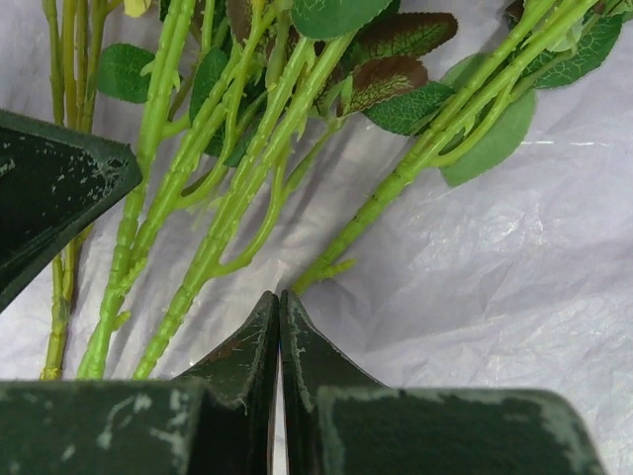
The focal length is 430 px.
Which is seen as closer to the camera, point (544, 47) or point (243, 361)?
point (243, 361)

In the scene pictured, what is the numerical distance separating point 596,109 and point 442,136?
50 millimetres

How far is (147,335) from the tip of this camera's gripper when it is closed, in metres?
0.06

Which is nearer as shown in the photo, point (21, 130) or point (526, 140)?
point (21, 130)

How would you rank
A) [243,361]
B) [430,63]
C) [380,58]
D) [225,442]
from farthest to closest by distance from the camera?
[430,63] > [380,58] > [243,361] > [225,442]

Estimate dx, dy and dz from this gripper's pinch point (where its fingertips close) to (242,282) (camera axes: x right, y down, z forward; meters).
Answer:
(-0.015, -0.005, 0.007)

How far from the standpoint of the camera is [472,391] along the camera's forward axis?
0.112 ft

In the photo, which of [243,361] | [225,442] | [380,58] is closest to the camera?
[225,442]

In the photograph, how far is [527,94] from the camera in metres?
0.13

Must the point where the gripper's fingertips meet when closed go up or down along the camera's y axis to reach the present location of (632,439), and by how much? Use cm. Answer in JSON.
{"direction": "down", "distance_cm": 4.1}

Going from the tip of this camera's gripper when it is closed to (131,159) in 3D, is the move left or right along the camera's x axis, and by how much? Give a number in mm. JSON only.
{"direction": "left", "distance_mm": 40}

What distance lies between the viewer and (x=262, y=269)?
154 millimetres

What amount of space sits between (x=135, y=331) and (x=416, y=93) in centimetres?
13.3

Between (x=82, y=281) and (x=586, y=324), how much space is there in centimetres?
18.1

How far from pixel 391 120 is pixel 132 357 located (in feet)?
0.43

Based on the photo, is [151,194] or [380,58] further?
[151,194]

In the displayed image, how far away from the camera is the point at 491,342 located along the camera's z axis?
0.14 meters

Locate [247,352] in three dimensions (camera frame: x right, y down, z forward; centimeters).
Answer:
(-1.5, 2.4, 8.9)

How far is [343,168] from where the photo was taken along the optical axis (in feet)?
0.49

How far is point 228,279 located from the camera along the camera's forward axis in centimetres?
15.6

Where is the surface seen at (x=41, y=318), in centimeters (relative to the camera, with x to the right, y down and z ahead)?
(-11.5, 3.4, 17.0)

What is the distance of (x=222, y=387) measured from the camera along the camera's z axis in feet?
0.23

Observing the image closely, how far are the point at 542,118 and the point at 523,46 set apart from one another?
2.4 centimetres

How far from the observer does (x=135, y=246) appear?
13.7cm

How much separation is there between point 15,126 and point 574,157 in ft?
0.51

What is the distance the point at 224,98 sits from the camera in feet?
0.42

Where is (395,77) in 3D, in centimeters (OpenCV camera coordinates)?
(2.1, -4.4, 11.9)
